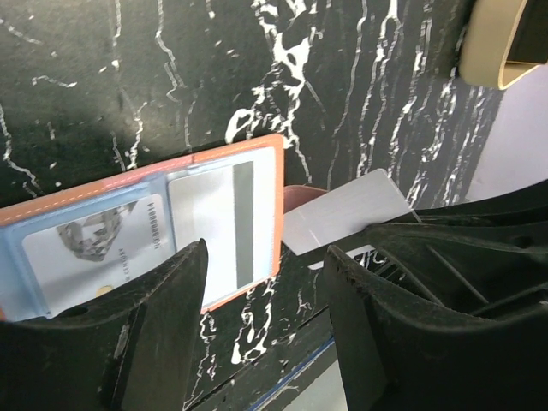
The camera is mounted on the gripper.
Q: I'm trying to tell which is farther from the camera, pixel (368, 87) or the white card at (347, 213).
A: Pixel (368, 87) is the more distant one.
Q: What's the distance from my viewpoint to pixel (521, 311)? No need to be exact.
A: 0.18 meters.
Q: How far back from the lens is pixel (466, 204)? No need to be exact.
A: The depth is 0.20 meters.
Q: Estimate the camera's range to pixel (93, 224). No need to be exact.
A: Approximately 0.13 meters.
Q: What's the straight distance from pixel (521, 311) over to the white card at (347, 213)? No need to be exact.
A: Looks like 0.11 meters.
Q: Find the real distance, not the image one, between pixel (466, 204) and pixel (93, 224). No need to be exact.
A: I get 0.20 meters.
